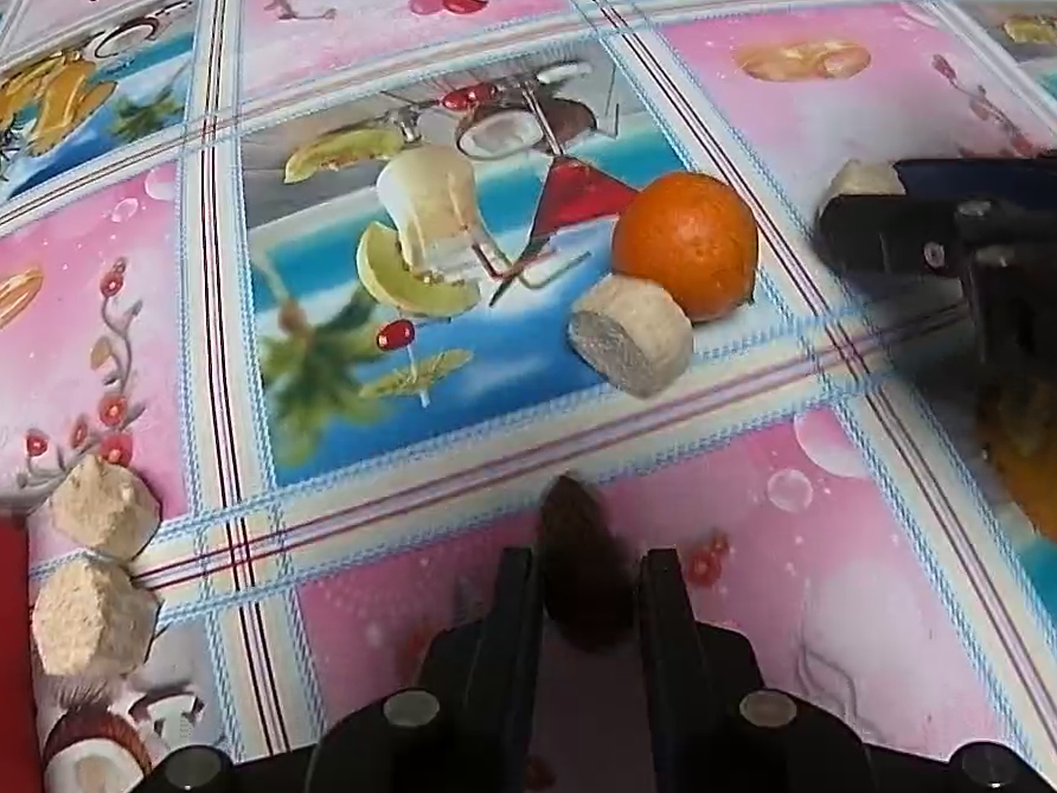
### Swinging the camera to the left, is the beige chunk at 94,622 lost from view earlier or later than the middle of the current shot? Answer in JSON.
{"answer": "later"}

### In a swap of the beige chunk and the orange fruit at 686,231, is the orange fruit at 686,231's trip across the image toward the left or right? Answer in JSON.
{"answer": "left"}

